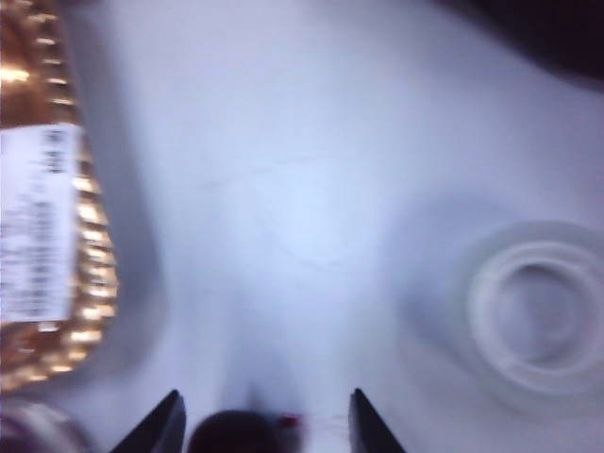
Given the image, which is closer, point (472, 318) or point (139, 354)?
point (472, 318)

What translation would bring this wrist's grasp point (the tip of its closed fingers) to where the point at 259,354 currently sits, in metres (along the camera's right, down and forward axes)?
(-0.006, 0.004, 0.040)

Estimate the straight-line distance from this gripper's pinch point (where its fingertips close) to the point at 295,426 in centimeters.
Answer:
4.1

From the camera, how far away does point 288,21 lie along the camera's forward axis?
0.499 feet

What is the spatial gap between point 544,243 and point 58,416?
0.16 m

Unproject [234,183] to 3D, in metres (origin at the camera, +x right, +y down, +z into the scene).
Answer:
(-0.025, -0.014, 0.147)

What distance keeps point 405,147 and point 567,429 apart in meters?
0.09

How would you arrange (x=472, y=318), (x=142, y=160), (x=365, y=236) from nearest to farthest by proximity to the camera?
(x=472, y=318) → (x=365, y=236) → (x=142, y=160)

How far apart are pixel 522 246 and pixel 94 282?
0.12 m

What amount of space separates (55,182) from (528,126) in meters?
0.14

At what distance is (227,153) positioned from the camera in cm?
14.9

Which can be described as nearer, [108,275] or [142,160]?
[108,275]

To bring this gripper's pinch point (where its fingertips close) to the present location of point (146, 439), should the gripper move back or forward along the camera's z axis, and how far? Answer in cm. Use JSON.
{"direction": "back", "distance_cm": 1.9}

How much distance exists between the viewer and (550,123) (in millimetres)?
128

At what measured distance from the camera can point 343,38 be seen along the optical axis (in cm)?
14.7

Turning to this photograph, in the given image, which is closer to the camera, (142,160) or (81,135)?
(81,135)

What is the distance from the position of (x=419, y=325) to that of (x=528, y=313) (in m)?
0.03

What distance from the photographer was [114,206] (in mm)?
155

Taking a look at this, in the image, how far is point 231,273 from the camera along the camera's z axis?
0.14 meters

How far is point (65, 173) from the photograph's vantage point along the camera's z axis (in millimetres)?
131

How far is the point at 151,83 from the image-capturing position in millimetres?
160

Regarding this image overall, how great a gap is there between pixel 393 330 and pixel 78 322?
0.09 meters

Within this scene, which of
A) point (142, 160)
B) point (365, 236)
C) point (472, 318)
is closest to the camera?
point (472, 318)

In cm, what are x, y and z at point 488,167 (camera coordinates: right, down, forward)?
(5.5, -1.7, 13.0)

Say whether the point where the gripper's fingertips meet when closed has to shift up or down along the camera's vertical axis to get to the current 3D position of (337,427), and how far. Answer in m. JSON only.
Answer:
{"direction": "down", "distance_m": 0.022}

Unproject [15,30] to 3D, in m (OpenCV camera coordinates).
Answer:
(-0.101, -0.067, 0.148)

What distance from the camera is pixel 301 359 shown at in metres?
0.13
